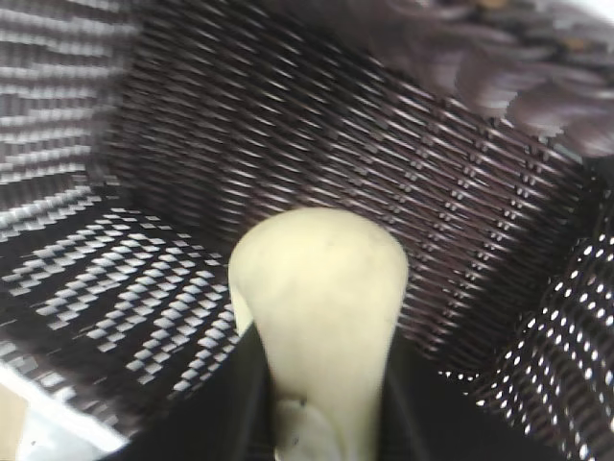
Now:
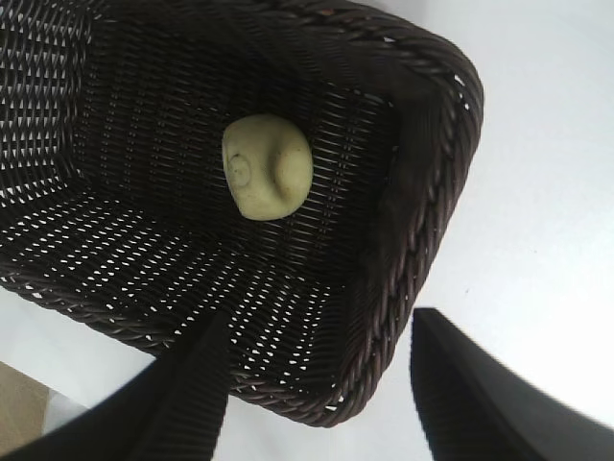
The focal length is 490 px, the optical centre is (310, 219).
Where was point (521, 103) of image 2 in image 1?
out of view
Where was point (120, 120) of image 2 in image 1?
[177, 123]
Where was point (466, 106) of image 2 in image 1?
out of view
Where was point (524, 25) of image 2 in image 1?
out of view
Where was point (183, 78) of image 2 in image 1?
[278, 78]
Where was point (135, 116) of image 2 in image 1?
[200, 121]
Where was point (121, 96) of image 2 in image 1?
[182, 89]
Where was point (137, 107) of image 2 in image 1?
[205, 108]
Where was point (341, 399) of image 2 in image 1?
out of view
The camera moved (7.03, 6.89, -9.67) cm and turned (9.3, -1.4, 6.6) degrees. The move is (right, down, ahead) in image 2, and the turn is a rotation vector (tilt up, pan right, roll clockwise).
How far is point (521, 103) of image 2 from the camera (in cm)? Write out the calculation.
Same point in image 1: out of view, so can't triangulate
Depth by eye: about 29.8 cm
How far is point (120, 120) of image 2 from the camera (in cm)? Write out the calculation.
Same point in image 1: (177, 123)
Lens distortion: small
Without the rotation = (177, 123) rotated by (-9.3, 1.4, -6.6) degrees = (186, 219)
Disparity in y = 219 - 120 = 99 px
Pixels from centre = 219 - 219 = 0 px
Depth = (focal length * move down - pixels from centre * move ahead) / disparity = (490 * 6.89 - 0 * (-9.67)) / 99 = (3376.1 - 0) / 99 = 3376.1 / 99 = 34.1 cm
